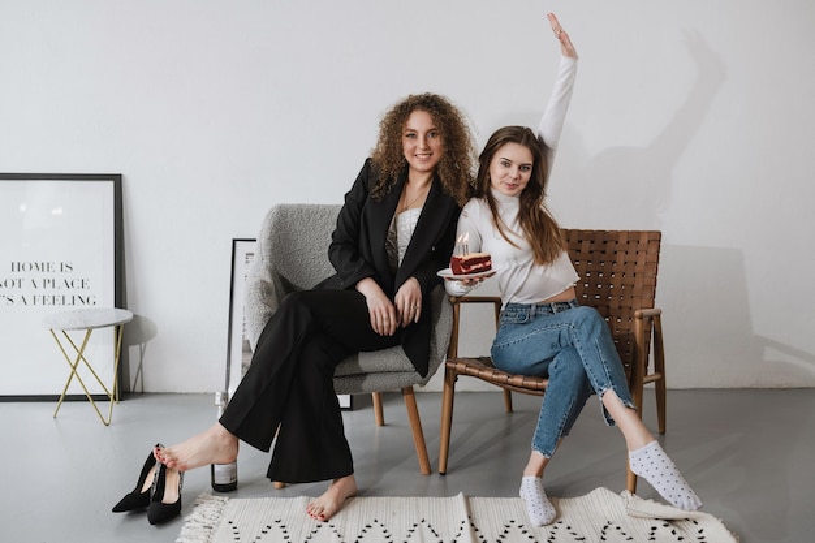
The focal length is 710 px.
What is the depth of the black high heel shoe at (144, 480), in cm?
211.5
